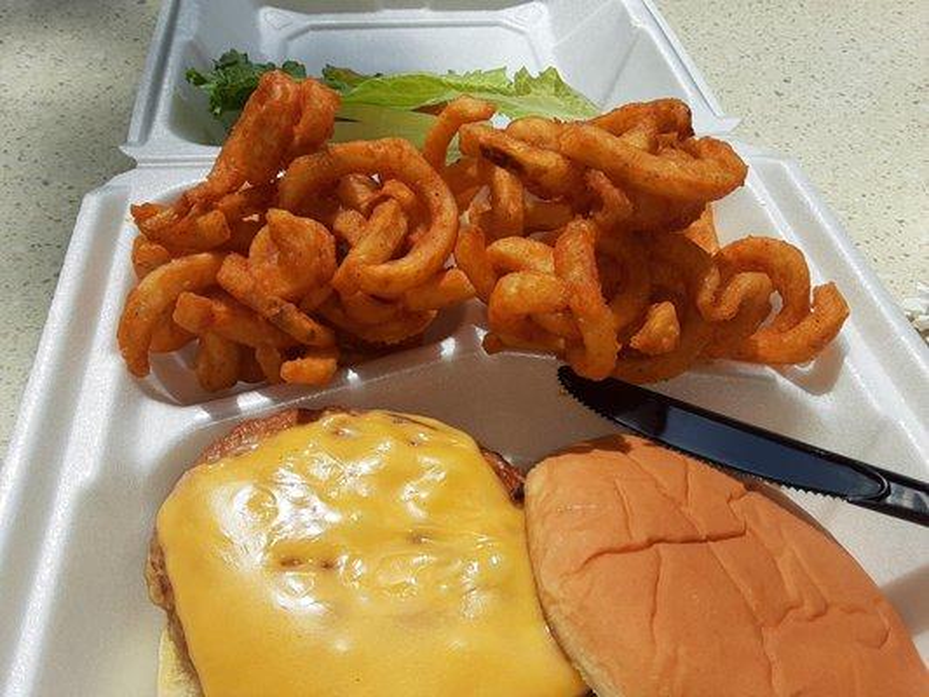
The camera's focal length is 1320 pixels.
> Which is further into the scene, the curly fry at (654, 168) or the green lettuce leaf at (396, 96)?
The green lettuce leaf.
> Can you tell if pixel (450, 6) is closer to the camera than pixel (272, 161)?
No.
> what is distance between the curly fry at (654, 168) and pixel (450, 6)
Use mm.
About 267 mm.
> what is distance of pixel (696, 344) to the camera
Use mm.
About 342 mm.
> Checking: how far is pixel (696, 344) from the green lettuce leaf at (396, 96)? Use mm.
About 149 mm.
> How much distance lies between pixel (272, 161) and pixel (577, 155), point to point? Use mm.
About 77 mm.
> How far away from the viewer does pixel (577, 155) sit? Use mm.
About 328 mm.
